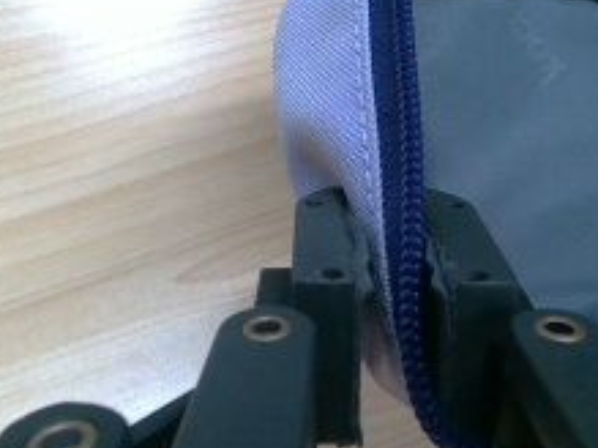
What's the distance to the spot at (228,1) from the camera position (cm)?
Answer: 30.1 cm
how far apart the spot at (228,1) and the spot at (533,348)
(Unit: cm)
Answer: 27.2 cm
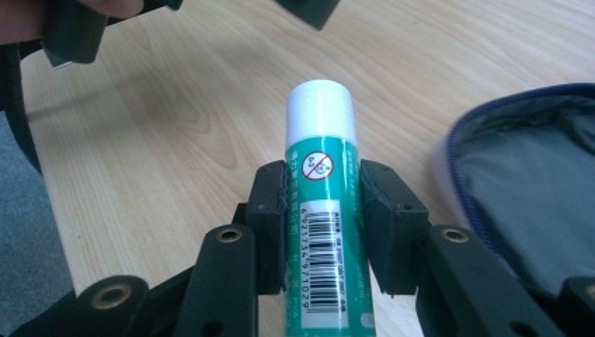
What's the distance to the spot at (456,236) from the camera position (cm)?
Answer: 6.9 cm
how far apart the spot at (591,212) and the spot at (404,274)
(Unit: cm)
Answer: 14.2 cm
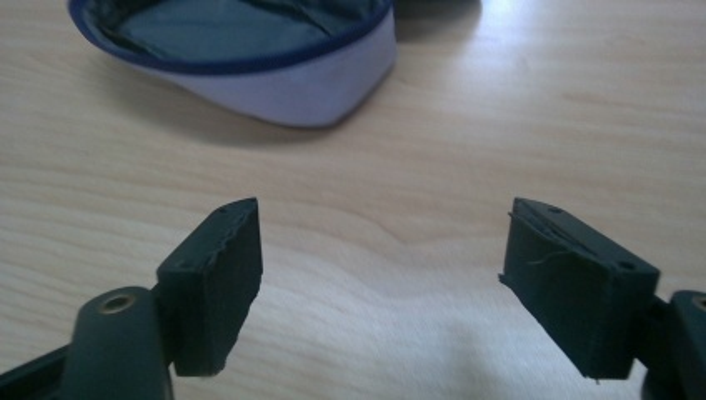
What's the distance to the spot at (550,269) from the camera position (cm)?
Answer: 7.7 cm
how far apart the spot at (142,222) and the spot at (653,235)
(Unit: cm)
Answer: 22.7 cm
